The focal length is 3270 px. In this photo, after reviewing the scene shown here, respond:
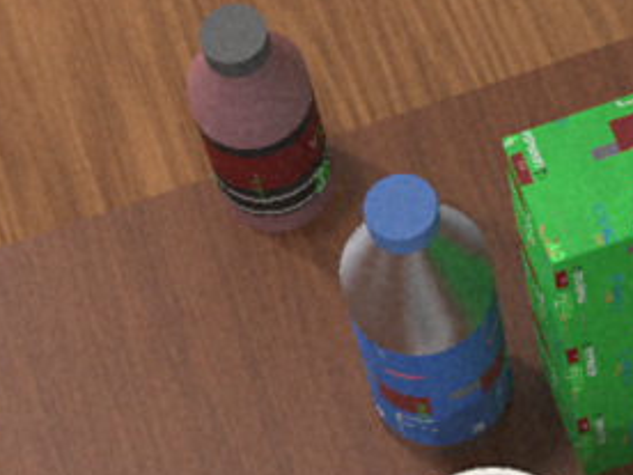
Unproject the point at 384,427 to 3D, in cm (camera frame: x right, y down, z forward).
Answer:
(3.0, 8.6, 147.4)

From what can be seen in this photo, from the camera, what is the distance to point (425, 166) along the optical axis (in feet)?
5.027

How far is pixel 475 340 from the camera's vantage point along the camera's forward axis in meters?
1.377

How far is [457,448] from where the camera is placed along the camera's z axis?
1.456 m

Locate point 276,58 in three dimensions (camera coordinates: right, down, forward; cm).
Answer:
(-1.8, -7.8, 143.5)

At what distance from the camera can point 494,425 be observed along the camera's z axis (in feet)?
4.778

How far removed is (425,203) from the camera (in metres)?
1.316

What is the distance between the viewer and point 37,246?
1.540m

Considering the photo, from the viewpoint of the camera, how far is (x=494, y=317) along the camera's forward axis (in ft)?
4.550

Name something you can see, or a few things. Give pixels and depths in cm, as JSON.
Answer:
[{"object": "bottle", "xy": [427, 320], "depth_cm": 134.7}]

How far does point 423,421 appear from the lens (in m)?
1.429
